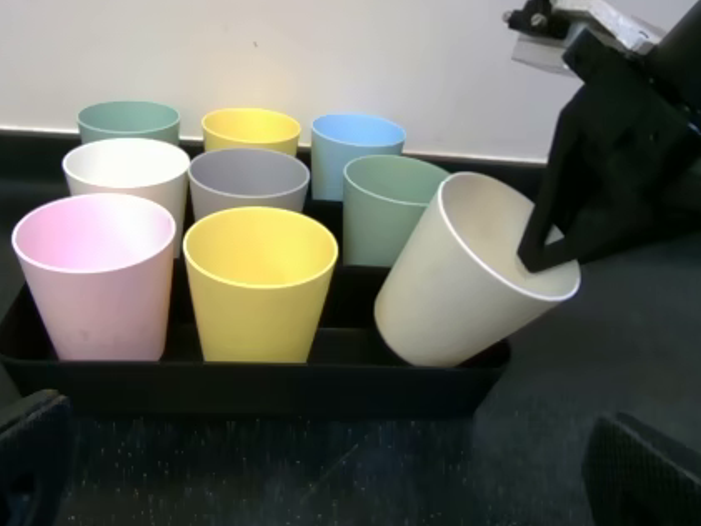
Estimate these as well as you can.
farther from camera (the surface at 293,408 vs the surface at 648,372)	The surface at 648,372
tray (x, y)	247,382
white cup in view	Yes
